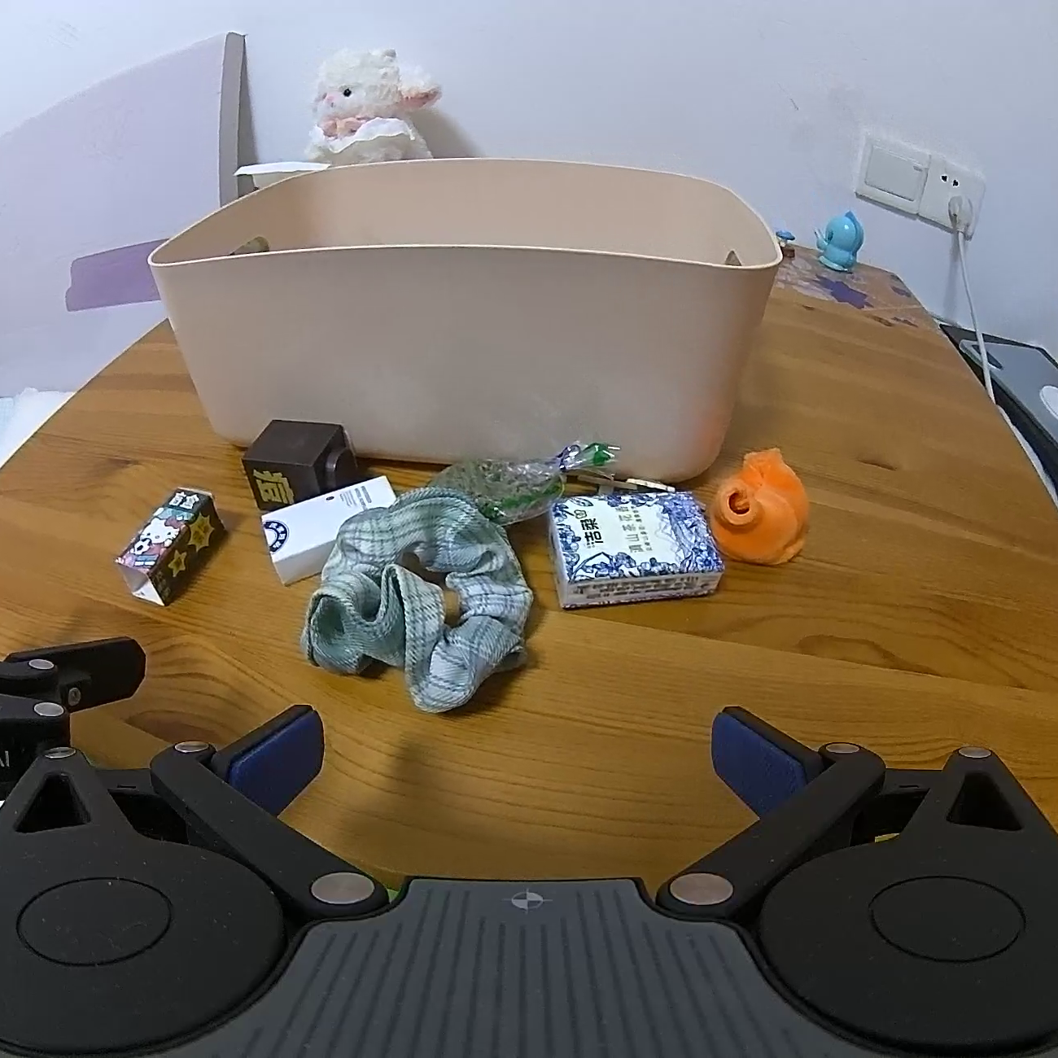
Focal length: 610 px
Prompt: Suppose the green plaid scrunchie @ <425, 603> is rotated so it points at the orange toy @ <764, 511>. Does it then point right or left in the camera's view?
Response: right

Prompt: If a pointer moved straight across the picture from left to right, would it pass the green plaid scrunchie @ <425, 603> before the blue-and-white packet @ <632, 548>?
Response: yes

